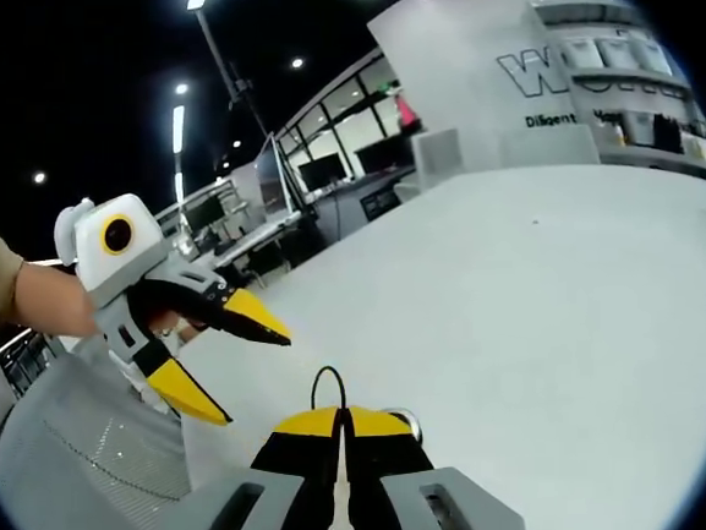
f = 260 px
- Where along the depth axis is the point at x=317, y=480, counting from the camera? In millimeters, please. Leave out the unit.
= 50
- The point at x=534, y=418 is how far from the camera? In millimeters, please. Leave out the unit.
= 119
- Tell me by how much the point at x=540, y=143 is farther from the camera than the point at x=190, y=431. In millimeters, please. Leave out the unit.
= 660
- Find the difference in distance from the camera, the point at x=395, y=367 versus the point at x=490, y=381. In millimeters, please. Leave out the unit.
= 56
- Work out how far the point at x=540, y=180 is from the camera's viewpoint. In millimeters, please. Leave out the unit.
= 575
